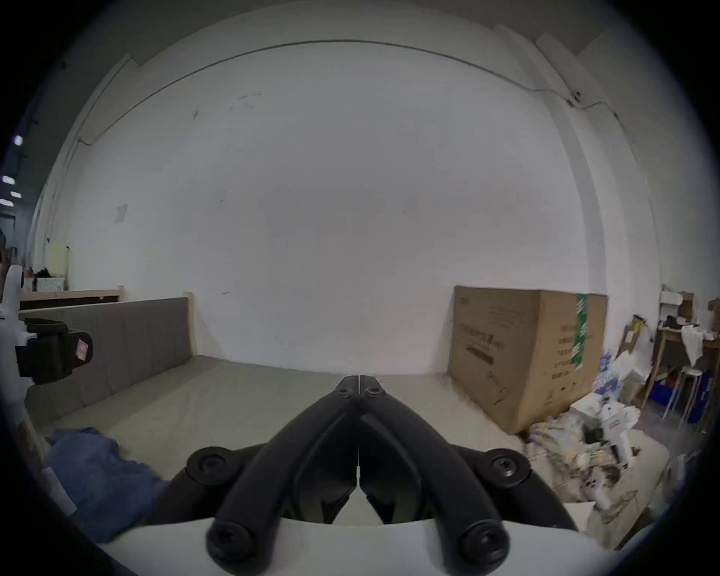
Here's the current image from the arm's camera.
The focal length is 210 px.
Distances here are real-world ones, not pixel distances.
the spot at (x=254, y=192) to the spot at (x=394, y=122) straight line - 36.8in
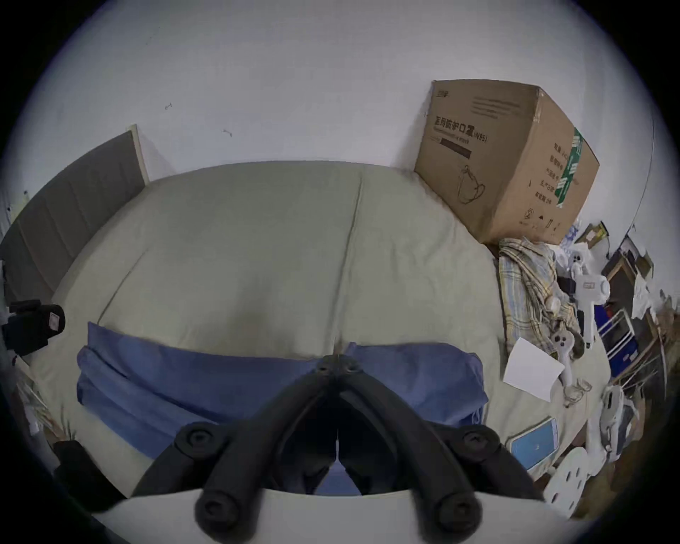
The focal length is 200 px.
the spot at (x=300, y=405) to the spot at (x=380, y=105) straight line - 39.7in
